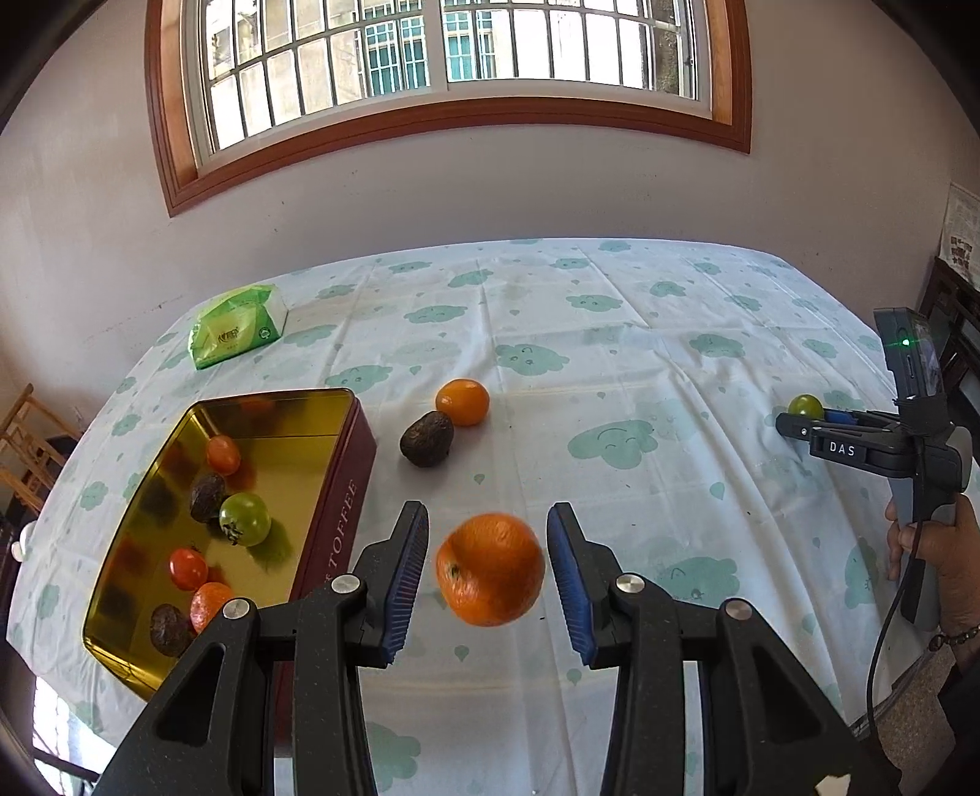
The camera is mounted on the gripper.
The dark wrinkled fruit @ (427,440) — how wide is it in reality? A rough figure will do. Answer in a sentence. Width-wise, the dark wrinkled fruit @ (427,440) comes in at 4cm.
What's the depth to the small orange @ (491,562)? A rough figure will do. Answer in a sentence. From the viewpoint of this photo, the small orange @ (491,562) is 9cm away.
